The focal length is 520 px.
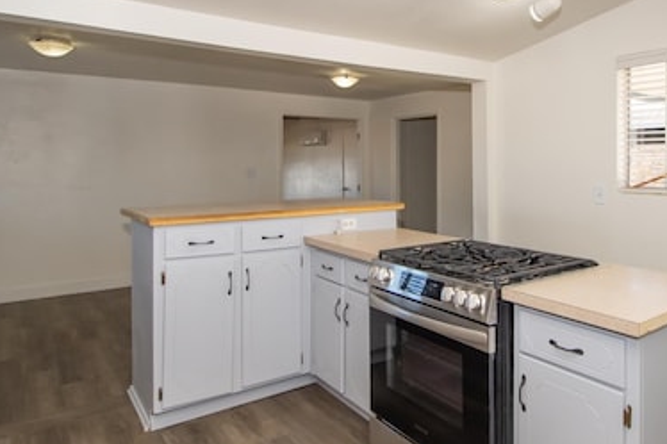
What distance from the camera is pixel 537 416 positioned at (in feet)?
5.50

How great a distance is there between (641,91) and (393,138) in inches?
172

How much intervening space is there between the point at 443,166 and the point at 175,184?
3.11m

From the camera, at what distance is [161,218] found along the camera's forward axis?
2761 millimetres

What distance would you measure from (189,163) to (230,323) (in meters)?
3.71

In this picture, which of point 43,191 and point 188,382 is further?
point 43,191

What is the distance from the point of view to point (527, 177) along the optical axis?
3719 mm

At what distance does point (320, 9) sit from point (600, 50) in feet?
5.91

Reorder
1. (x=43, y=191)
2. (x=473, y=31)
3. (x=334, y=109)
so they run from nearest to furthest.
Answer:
(x=473, y=31)
(x=43, y=191)
(x=334, y=109)

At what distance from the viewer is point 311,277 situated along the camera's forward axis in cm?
314

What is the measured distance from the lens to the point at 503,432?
1.78 metres

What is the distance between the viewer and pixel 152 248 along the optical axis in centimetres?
281

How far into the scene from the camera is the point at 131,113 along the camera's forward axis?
595 centimetres

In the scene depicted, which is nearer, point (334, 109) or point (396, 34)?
point (396, 34)

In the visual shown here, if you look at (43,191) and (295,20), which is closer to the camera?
(295,20)

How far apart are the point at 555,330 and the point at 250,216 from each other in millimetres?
1827

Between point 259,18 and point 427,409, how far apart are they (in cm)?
223

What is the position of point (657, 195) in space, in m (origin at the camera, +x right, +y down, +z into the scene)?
(1.94, -0.16, 2.86)

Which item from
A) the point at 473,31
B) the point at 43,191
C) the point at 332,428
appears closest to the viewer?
the point at 332,428

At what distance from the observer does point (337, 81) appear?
4.47 metres

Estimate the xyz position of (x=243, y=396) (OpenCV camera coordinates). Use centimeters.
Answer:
(-48, 97, 314)

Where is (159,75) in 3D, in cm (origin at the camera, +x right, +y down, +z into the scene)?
(-175, -153, 568)

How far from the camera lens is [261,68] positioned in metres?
5.18
